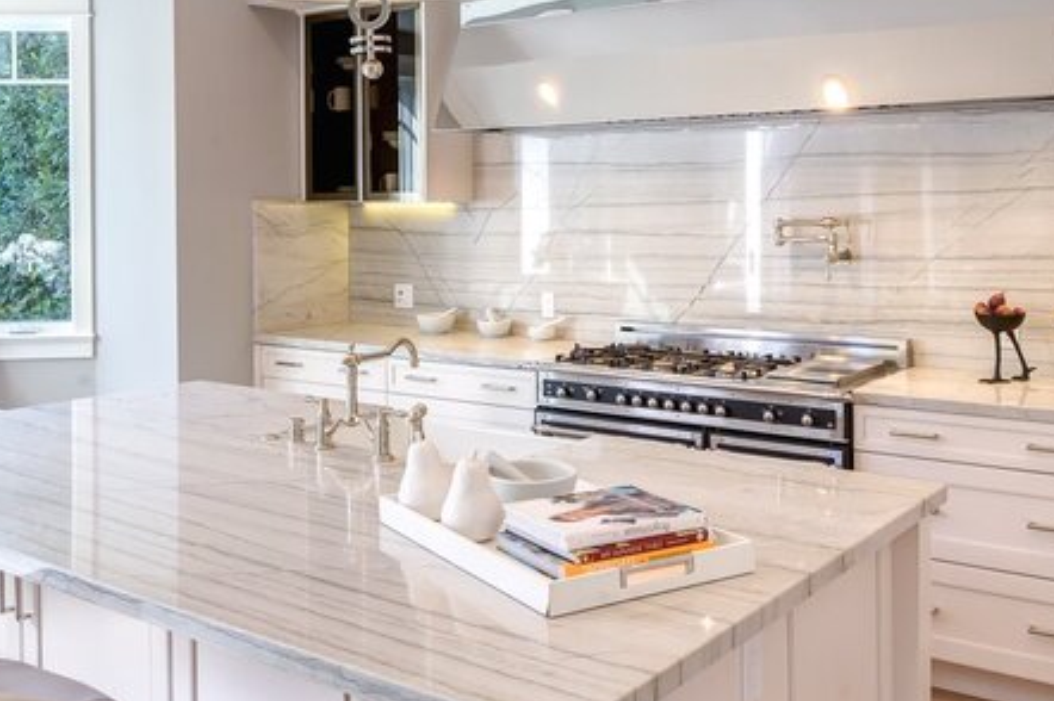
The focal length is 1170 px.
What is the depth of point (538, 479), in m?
2.094
